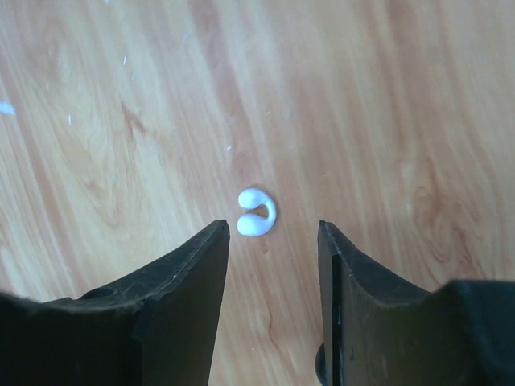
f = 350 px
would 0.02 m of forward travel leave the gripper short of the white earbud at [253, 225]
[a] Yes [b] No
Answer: a
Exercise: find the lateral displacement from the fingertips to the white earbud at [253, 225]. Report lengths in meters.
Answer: left 0.011 m
